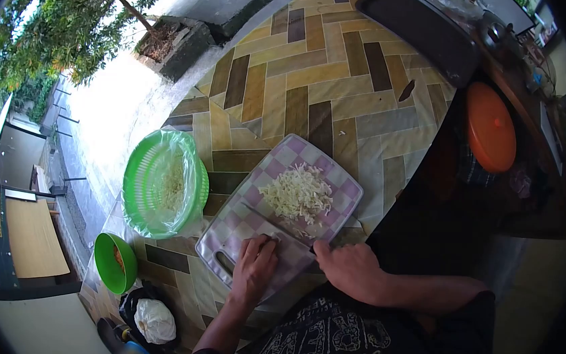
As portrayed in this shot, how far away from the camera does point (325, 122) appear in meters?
0.445

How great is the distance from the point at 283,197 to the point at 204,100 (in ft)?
1.130

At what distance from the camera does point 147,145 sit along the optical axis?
39.0 cm

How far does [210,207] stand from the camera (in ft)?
1.524

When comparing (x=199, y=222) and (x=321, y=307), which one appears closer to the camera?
(x=321, y=307)

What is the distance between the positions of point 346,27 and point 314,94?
26.9 centimetres

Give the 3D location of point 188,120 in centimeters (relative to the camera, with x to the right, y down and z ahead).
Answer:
(-26.0, -15.3, 51.1)

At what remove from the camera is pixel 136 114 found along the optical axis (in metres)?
1.941

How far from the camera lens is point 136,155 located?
1.281 feet

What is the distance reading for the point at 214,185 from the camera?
1.537 ft

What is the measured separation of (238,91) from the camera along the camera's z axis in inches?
19.60

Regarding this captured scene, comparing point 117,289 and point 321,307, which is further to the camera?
point 117,289

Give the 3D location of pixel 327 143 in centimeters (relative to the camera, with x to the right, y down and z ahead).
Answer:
(9.6, -7.1, 43.8)

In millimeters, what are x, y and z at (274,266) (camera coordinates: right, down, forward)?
(-15, 179, 389)

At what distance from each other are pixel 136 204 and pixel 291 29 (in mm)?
638

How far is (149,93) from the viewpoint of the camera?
75.05 inches

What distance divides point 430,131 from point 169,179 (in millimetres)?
653

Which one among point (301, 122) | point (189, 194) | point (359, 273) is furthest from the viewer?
point (301, 122)

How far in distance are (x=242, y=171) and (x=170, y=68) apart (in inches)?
76.47

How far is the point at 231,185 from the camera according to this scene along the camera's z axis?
0.457 metres

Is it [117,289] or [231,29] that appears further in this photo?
[231,29]

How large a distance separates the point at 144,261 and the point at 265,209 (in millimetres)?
416

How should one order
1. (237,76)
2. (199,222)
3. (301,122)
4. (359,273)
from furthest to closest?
(237,76), (301,122), (199,222), (359,273)
